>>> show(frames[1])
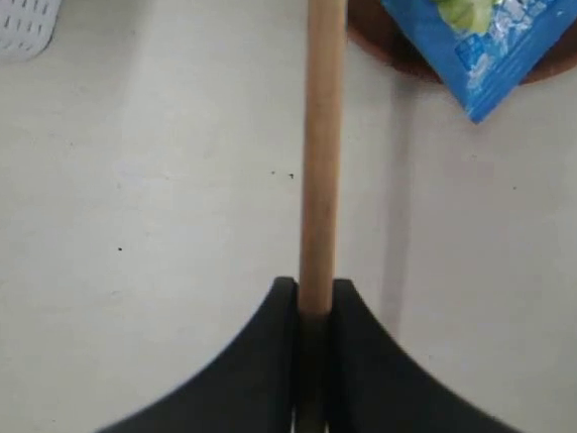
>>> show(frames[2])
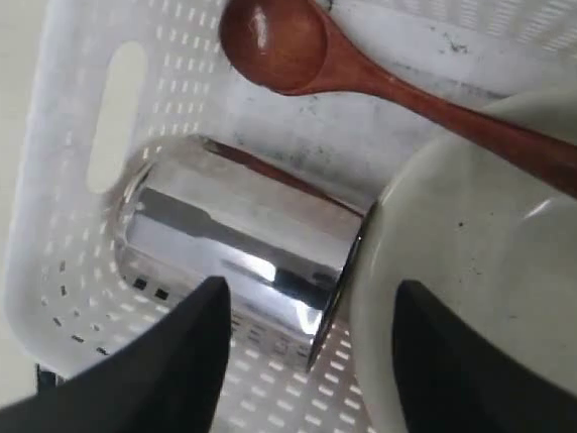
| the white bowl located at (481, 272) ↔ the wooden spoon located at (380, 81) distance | 8 centimeters. |
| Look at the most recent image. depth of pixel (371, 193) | 20 centimeters. |
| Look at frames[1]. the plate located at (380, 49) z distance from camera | 18 centimeters. |
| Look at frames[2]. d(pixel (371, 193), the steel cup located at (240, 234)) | 6 centimeters. |
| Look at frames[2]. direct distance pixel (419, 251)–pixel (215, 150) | 9 centimeters. |
